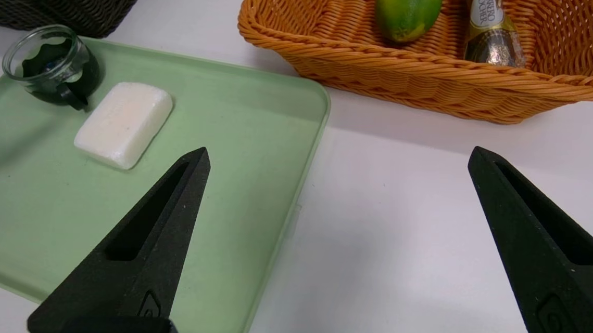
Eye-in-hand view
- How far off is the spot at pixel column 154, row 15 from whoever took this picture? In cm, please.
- Roughly 44.4 cm from the viewpoint.
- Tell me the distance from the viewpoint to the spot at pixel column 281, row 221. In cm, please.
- It's 28.9 cm away.
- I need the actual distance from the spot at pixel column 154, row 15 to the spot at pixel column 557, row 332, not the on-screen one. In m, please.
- My estimate is 0.501 m.
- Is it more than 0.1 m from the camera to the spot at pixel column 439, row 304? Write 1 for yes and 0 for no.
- 1
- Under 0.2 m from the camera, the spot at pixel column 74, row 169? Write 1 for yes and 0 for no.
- 0
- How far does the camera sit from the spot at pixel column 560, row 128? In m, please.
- The camera is 0.294 m from the spot at pixel column 560, row 128.
